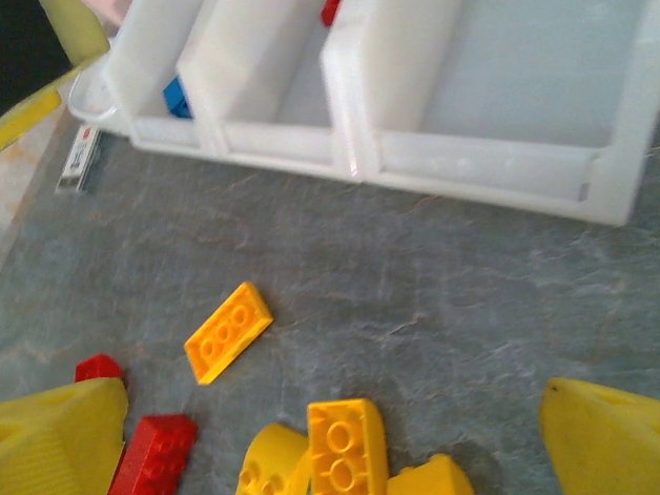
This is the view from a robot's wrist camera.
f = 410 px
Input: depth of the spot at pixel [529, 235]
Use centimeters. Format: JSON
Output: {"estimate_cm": 19.4}
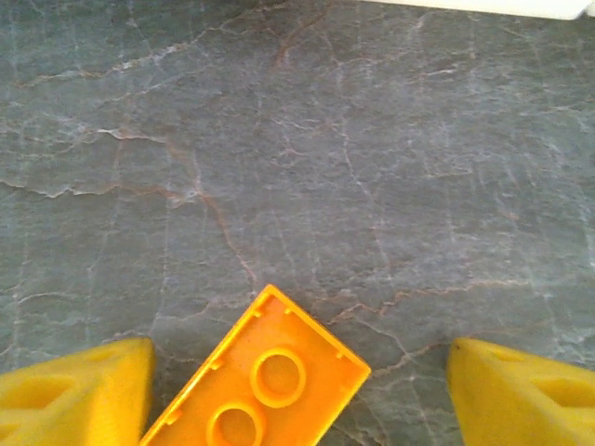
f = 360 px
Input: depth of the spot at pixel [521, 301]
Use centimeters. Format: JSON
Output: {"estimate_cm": 9.8}
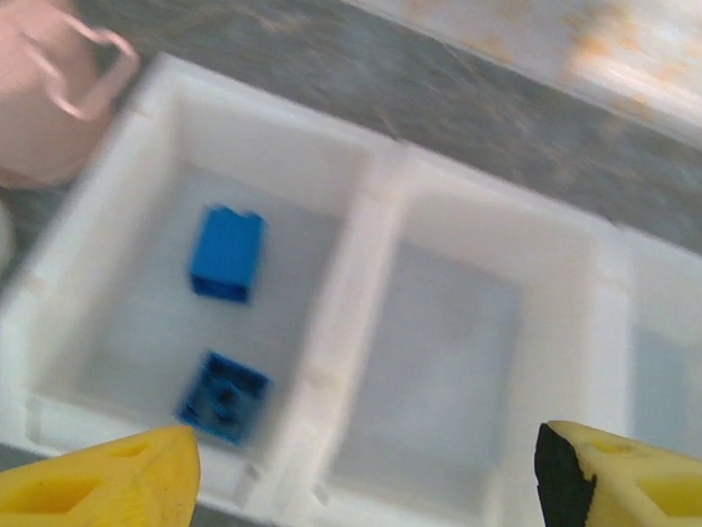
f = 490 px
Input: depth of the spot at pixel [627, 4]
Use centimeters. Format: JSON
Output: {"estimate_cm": 35.7}
